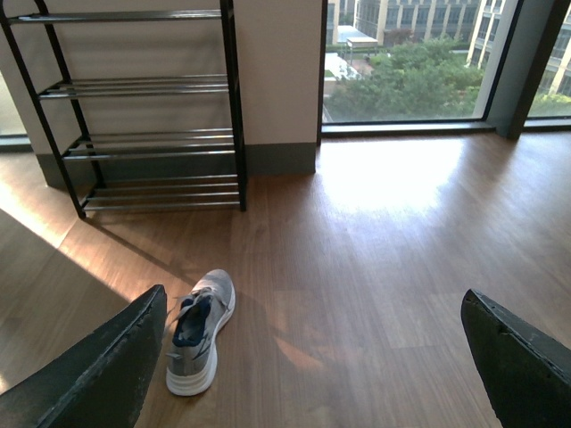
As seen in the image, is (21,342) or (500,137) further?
(500,137)

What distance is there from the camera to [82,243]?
94.6cm

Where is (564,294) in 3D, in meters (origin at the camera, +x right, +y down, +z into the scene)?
(0.635, 0.174, 0.802)

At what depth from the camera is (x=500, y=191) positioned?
122.0 cm

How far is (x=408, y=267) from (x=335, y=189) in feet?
1.391

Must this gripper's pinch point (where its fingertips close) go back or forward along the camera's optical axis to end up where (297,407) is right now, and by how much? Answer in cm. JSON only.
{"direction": "forward", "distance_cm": 49.0}

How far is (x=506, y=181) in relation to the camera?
1.286 metres

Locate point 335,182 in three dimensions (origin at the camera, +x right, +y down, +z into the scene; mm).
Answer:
(176, -128, 1263)

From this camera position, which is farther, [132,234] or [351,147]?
[351,147]

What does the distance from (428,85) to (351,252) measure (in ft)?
3.714

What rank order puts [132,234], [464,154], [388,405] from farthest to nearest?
[464,154] > [132,234] > [388,405]

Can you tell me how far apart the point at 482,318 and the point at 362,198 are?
1103mm

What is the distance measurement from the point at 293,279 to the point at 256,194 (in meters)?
0.426

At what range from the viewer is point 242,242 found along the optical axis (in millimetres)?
959

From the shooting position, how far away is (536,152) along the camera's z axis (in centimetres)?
151.8

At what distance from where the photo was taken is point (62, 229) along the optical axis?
3.288ft

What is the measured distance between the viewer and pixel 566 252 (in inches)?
36.72

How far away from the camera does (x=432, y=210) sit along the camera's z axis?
1108 millimetres

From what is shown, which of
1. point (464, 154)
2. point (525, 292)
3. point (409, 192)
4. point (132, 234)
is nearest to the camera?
point (525, 292)

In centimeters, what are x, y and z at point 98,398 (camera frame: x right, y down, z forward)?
(-3.6, 3.5, 6.8)

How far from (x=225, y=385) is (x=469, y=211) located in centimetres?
89.2

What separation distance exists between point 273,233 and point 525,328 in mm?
920

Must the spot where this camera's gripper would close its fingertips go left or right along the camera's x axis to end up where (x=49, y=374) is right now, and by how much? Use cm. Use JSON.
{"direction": "left", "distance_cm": 5.2}

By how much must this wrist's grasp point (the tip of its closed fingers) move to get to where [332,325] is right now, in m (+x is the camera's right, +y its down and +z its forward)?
(0.089, 0.198, 0.630)

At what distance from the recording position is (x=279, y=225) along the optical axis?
1.032 meters

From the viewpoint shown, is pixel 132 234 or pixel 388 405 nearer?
pixel 388 405

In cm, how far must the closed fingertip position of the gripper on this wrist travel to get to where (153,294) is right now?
4.3
